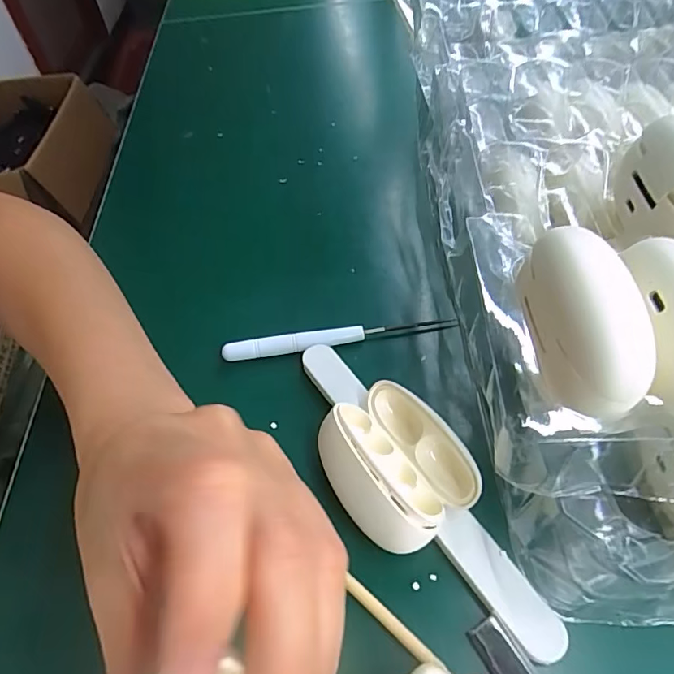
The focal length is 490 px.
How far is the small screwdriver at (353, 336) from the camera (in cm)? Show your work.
Opposite edges: (221, 356), (456, 320)
Actual size parallel to the image plane ~ 13.7 cm
Size in pixels = sqrt((456 - 221)**2 + (356 - 320)**2) = 238 px
Depth = focal length * actual size / size in pixels = 490 * 13.7 / 238 = 28.2 cm
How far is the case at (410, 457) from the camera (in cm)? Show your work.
Opposite edges: (335, 402), (440, 527)
Actual size parallel to the image plane ~ 7.2 cm
Size in pixels = sqrt((440 - 335)**2 + (527 - 402)**2) = 163 px
Depth = focal length * actual size / size in pixels = 490 * 7.2 / 163 = 21.6 cm
